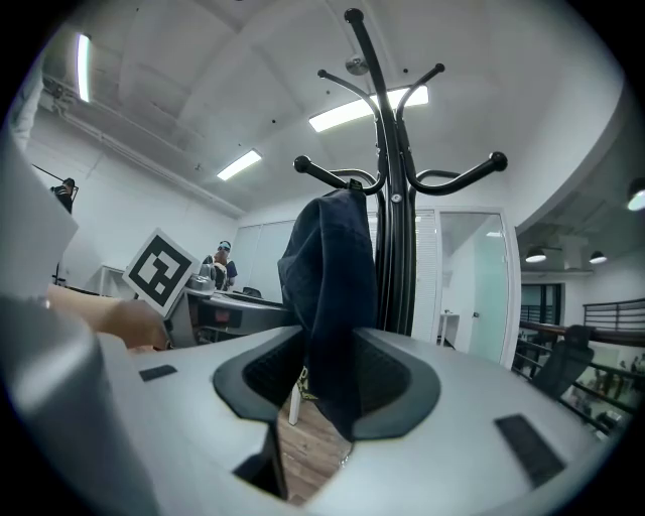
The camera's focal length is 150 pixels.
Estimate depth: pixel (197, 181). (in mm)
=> It's about 2826 millimetres away.
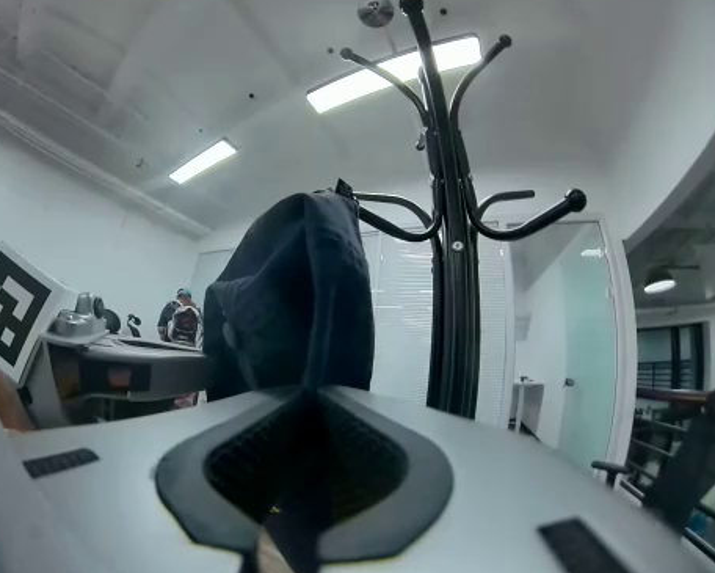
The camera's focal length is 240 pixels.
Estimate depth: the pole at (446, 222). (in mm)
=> It's about 264 millimetres away.
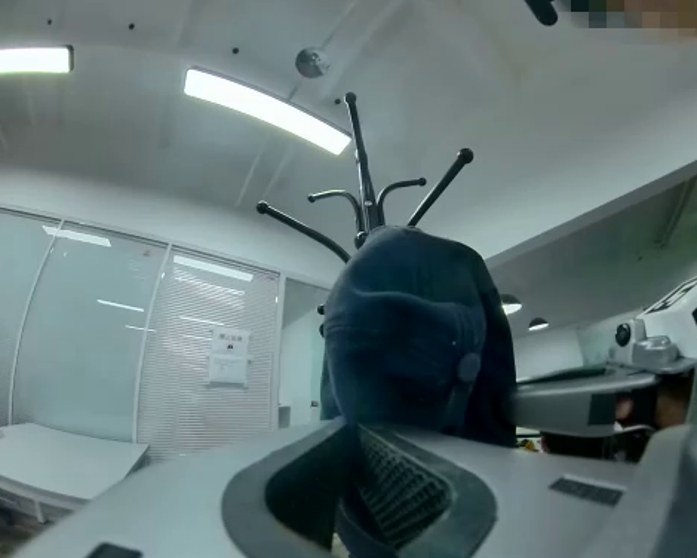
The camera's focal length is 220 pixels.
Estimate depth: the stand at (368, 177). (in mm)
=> It's about 418 millimetres away.
